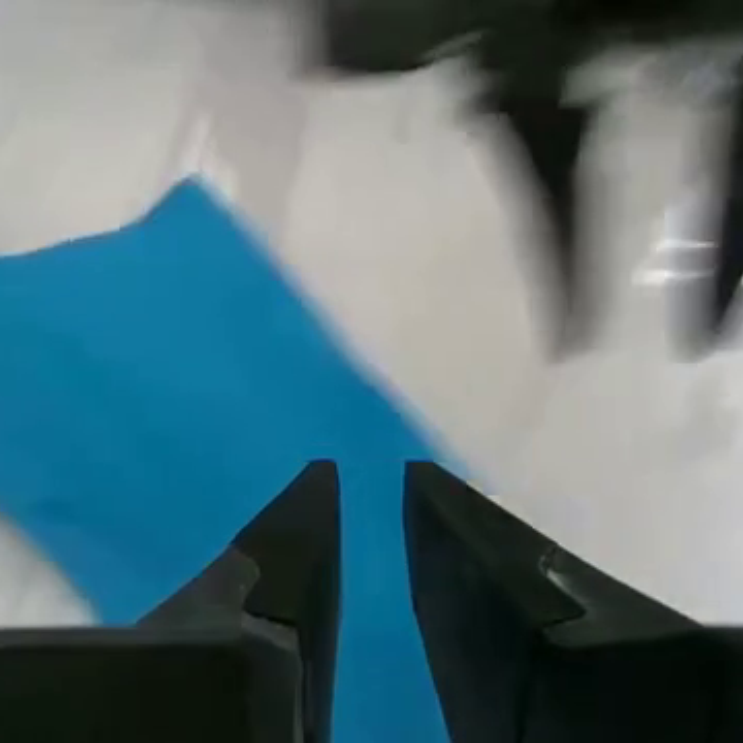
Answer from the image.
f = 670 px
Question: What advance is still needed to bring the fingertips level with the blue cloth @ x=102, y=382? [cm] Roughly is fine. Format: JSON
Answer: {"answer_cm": 18}

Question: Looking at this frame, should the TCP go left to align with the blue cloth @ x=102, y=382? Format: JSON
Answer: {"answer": true}

